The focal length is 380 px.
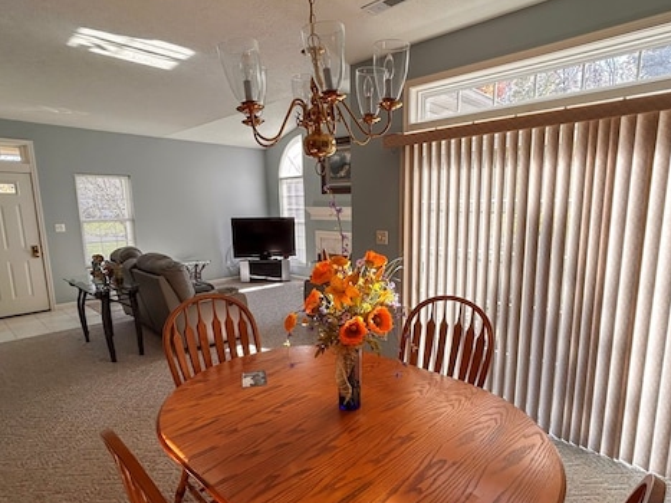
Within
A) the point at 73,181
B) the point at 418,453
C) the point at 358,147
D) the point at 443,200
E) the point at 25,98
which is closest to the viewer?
the point at 418,453

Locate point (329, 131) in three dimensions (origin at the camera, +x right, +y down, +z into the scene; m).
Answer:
(-0.02, -0.47, 1.53)

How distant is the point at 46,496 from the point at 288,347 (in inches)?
59.1

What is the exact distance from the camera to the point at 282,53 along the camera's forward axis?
3013mm

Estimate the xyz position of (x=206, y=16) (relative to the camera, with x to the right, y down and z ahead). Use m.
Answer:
(-0.77, -1.42, 2.44)

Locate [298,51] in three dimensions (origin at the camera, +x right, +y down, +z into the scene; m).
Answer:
(-0.27, -1.50, 2.98)

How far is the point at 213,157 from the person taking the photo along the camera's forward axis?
7.42 meters

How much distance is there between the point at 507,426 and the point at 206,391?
3.71ft

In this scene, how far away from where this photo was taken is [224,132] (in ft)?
22.5

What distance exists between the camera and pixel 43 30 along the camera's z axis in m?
2.66

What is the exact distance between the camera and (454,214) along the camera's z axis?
259cm

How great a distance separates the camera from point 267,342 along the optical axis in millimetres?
4124

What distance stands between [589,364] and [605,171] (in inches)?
41.9

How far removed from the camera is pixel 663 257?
1819 millimetres

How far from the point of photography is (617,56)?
6.48 feet

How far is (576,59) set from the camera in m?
2.10

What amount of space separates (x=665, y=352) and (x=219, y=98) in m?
4.31

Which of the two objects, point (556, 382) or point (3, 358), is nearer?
point (556, 382)

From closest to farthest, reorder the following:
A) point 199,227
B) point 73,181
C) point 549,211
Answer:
point 549,211 < point 73,181 < point 199,227

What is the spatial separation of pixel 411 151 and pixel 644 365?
76.7 inches

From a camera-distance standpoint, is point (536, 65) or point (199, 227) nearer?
point (536, 65)

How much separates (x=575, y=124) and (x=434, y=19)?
1129 mm

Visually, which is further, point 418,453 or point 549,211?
point 549,211
